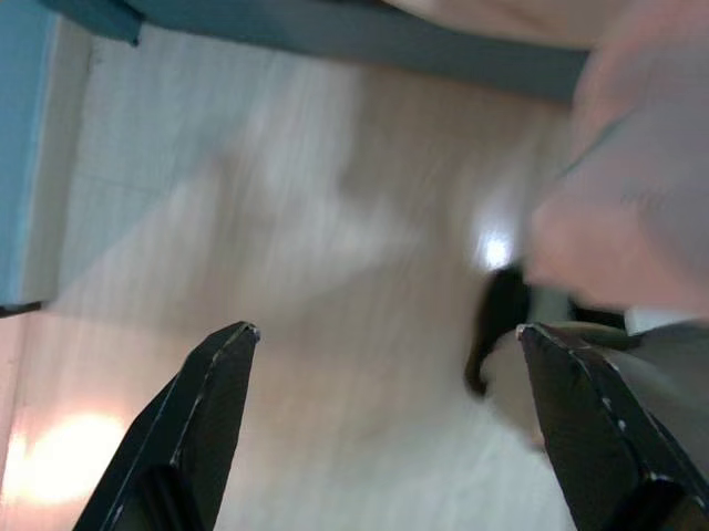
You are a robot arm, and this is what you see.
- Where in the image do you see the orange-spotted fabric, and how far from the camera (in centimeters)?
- Not in frame
- Is the pale wooden floor @ <278, 278> less than 45 cm from the camera?
- No
- What's the spatial distance between the spot at pixel <273, 44> and the spot at pixel <408, 373>? No need to be exact.
- 49 cm
- Estimate depth: the spot at pixel <346, 186>. No need to be exact.
- 64 cm
